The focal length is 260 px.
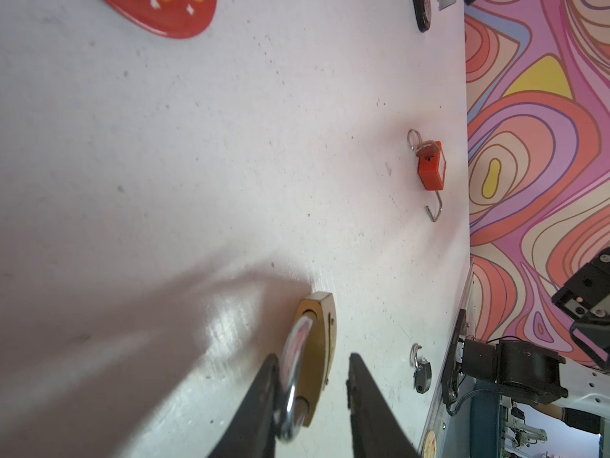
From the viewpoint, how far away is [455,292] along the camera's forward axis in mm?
506

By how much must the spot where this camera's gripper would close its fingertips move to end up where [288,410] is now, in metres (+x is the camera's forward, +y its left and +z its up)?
(-0.009, 0.008, -0.006)

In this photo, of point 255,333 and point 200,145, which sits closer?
point 200,145

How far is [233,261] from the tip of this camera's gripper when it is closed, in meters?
0.051

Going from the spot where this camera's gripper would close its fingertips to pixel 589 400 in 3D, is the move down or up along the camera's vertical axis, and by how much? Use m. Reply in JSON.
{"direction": "down", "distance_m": 0.186}

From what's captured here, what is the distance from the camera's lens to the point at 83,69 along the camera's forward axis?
71 mm

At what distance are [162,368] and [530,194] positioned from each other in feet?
2.558

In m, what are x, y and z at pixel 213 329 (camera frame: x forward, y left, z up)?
(0.104, 0.036, -0.037)

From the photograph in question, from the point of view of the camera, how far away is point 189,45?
0.092 m

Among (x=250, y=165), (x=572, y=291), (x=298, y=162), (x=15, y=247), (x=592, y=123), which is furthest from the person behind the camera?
(x=592, y=123)

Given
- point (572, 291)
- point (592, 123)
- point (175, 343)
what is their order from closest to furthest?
point (175, 343), point (572, 291), point (592, 123)

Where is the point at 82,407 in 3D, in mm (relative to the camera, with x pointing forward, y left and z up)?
(74, 62, -46)

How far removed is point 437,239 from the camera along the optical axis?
1.258ft

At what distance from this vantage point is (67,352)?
7.1 cm

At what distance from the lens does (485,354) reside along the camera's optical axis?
0.456m

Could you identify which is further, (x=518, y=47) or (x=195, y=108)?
(x=518, y=47)

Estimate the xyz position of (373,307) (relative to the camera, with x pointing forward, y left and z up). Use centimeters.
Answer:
(21.6, -5.8, -6.2)

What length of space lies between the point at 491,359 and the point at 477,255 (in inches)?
13.51

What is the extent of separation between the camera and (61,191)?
0.069 metres

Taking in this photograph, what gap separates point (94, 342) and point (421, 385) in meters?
0.346

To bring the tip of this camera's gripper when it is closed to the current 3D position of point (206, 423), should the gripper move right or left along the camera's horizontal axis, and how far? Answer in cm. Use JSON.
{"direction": "left", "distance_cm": 4.1}

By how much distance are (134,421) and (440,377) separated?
0.476m

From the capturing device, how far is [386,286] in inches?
9.32

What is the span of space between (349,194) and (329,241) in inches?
1.50

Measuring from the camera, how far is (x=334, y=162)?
6.47 inches

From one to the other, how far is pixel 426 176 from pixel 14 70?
0.323 meters

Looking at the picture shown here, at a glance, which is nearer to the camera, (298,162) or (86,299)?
(86,299)
